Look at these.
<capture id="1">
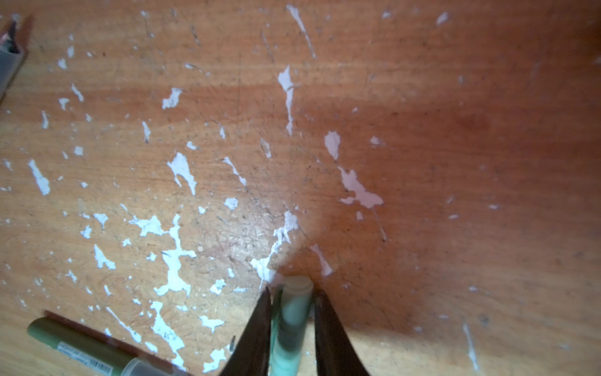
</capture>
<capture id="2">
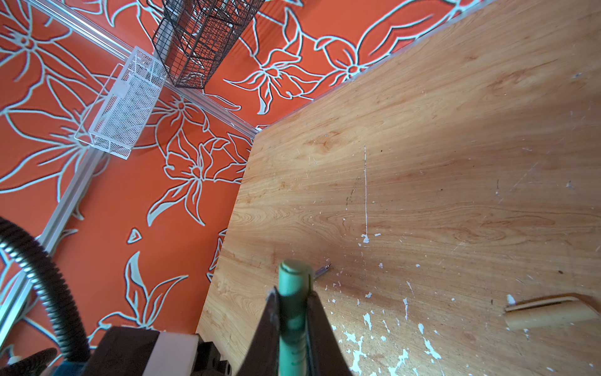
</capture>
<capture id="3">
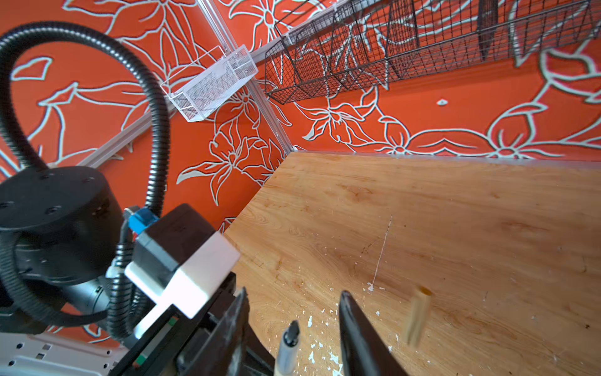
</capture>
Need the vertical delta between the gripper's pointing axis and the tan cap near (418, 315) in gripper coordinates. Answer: 10.2 inches down
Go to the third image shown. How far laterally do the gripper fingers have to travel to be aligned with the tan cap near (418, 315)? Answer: 8.4 inches right
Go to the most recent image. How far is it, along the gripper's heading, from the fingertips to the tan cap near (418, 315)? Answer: 6.2 inches
